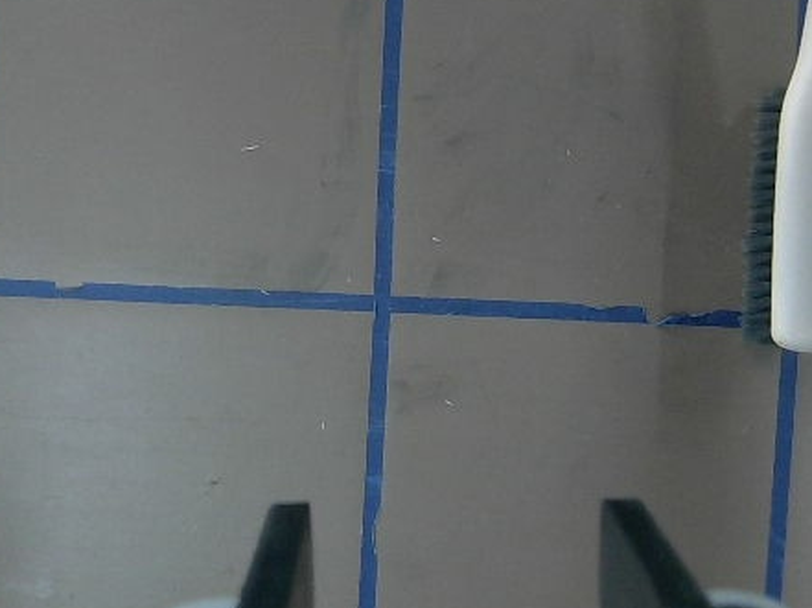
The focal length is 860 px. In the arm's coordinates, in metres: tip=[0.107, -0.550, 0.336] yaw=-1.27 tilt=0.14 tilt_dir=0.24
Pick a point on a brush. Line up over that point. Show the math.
Brush: pixel (800, 209)
Going straight down, the gripper lands at: (415, 359)
Error right in the image ≈ 0.196 m
Error up in the image ≈ 0.078 m
Image right, in the arm's axes = (cos(yaw), sin(yaw)) = (cos(-1.27), sin(-1.27)) = (0.296, -0.955)
Image up, in the arm's axes = (-sin(yaw), cos(yaw)) = (0.955, 0.296)
Move = error right * image right + error up * image up = 0.196 * (0.296, -0.955) + 0.078 * (0.955, 0.296) = (0.133, -0.164) m
Goal = tip + move = (0.107, -0.550) + (0.133, -0.164) = (0.240, -0.714) m
Distance to move = sqrt(0.133^2 + (-0.164)^2) = 0.211 m
Lined up already (within 0.02 m)? 0.211 >= 0.02, so no
